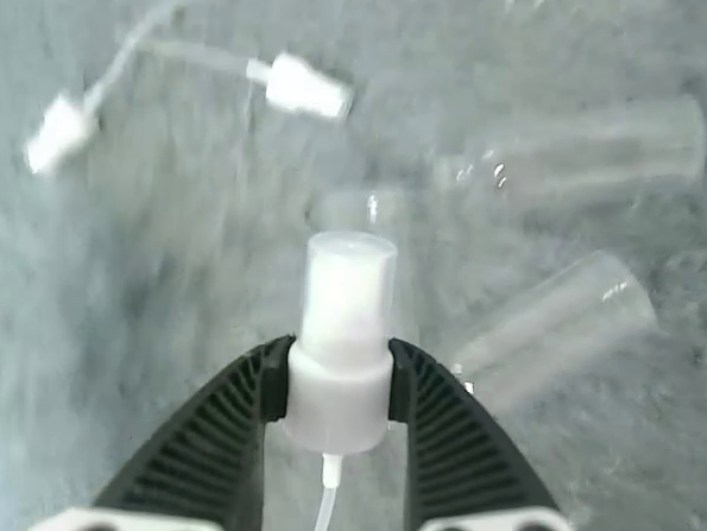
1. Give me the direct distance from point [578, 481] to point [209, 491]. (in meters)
The distance is about 0.205 m.
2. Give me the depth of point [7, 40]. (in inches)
Approximately 13.6 in.
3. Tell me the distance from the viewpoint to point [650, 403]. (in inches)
Around 9.0 in.
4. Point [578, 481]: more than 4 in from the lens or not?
yes
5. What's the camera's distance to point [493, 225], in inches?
Depth: 10.3 in.
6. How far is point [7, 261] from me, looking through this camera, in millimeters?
Somewhere near 337 mm.
